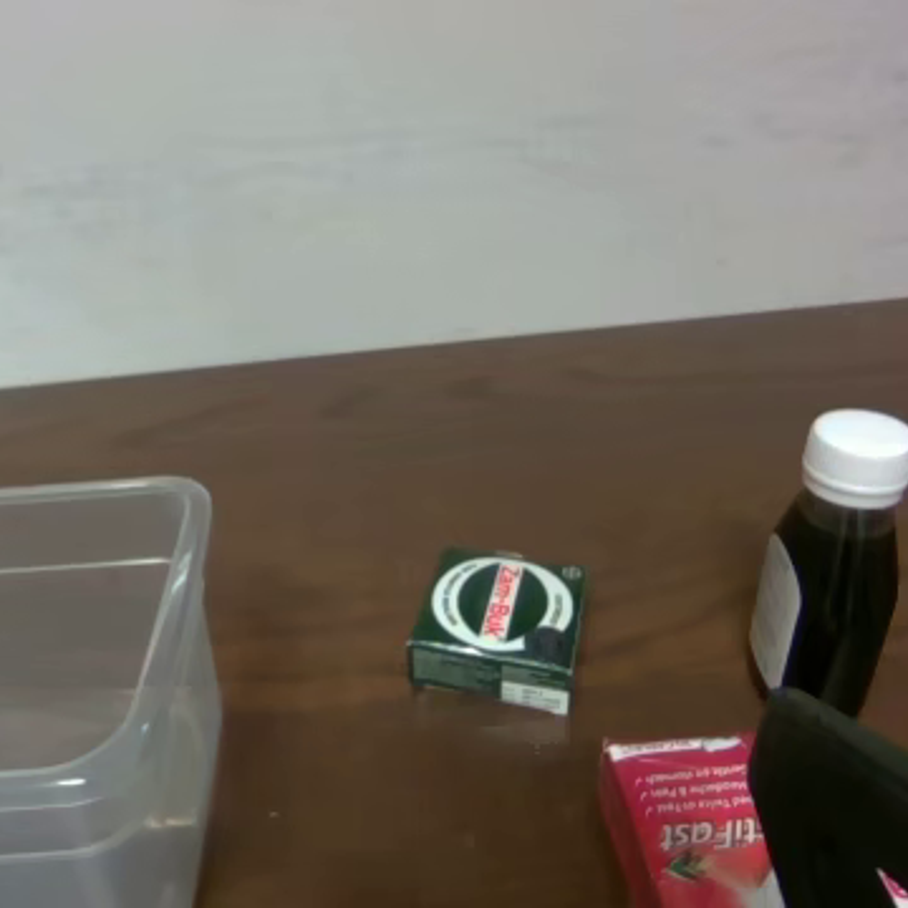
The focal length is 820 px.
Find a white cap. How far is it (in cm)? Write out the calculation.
Location: (861, 455)
Edges: (850, 504), (868, 413)
Apparent span = √((868 − 850)² + (504 − 413)²) = 93 px
Physical span ≈ 3.0 cm
Distance = focal length × physical span / apparent span = 820 × 3.0 / 93 = 26.5 cm
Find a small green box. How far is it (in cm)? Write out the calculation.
Location: (500, 614)
Edges: (421, 611), (577, 641)
Apparent span = √((577 − 421)² + (641 − 611)²) = 159 px
Physical span ≈ 6.1 cm
Distance = focal length × physical span / apparent span = 820 × 6.1 / 159 = 31.5 cm
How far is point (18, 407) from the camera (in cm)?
58.3
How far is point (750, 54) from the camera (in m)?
0.521
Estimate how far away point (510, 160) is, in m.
0.547
